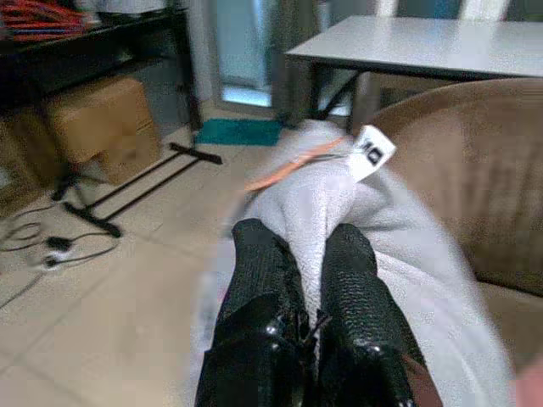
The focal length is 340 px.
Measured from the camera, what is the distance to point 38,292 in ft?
3.69

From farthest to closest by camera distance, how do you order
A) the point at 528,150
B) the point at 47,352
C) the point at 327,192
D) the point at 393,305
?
the point at 47,352, the point at 528,150, the point at 327,192, the point at 393,305

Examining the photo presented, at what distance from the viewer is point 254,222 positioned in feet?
0.28

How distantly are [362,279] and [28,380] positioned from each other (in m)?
1.17

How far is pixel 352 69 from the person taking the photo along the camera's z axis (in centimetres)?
83.2

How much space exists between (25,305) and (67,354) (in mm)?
268

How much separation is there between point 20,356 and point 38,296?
20.6 centimetres

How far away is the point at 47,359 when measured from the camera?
3.113 feet

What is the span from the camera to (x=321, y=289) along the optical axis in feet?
0.22

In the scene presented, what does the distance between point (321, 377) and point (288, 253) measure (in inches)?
0.94

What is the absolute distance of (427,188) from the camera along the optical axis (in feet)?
1.94

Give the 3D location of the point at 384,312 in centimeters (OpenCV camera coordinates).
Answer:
(2.0, 2.0, 6.1)

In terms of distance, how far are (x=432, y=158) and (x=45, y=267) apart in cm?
123.6

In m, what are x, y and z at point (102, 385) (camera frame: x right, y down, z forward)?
(-0.446, 0.478, 0.890)

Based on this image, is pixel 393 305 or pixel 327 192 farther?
pixel 327 192

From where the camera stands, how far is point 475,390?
10.9 centimetres

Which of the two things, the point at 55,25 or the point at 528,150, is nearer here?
the point at 528,150

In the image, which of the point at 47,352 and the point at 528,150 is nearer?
the point at 528,150

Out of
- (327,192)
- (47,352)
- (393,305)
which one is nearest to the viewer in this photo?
(393,305)

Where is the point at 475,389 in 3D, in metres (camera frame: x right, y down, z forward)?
(0.064, 0.059, 0.109)

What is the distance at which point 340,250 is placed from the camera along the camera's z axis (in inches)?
2.77

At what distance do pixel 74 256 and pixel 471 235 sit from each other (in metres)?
1.25

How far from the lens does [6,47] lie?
39.45 inches
